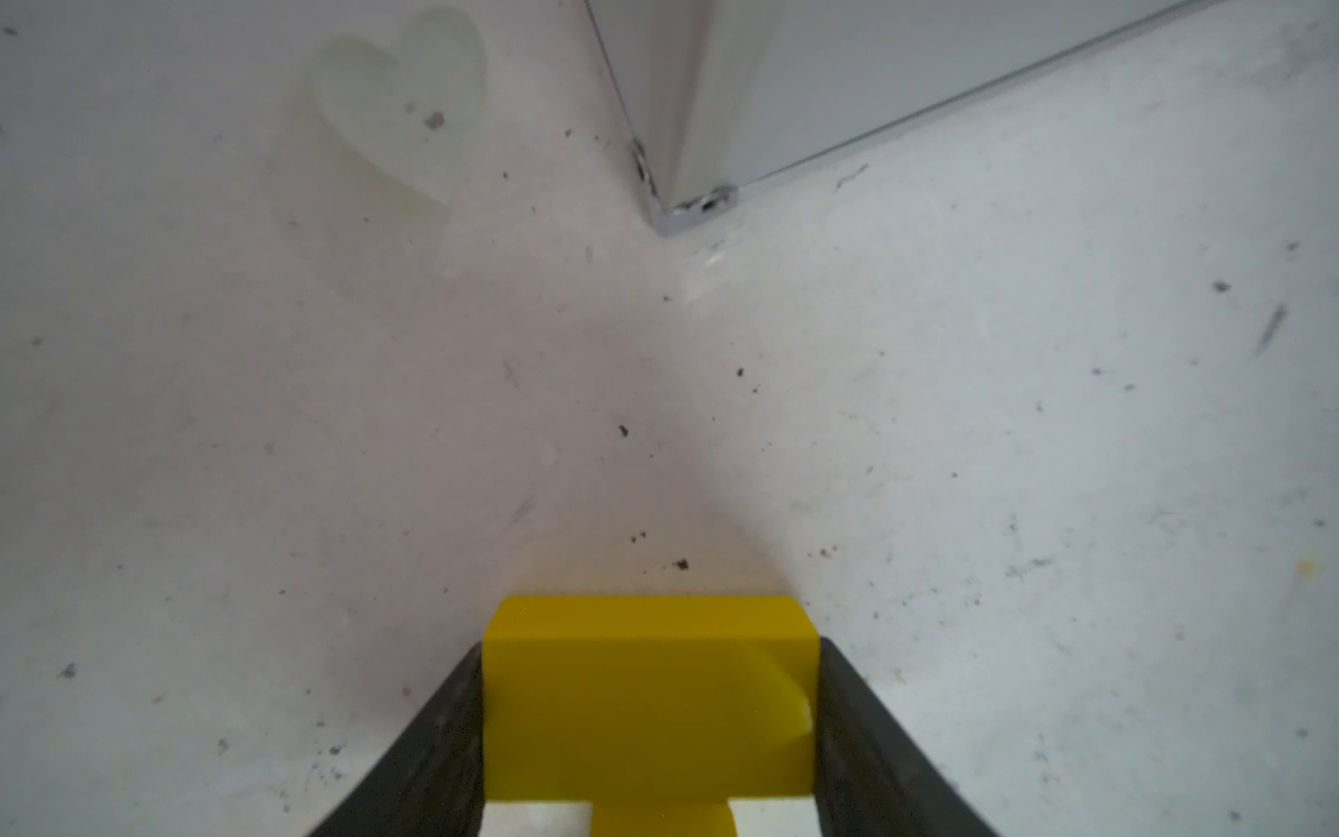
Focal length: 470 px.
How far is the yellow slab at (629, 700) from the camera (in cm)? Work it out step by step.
Real size ≈ 5.9 cm
Opposite edges: (484, 700), (815, 700)
Apparent size = 815 - 484 = 331 px
Depth = focal length * real size / apparent size = 470 * 5.9 / 331 = 8.4 cm
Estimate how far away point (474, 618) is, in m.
0.098
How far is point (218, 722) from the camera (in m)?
0.097
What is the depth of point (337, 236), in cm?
9.2
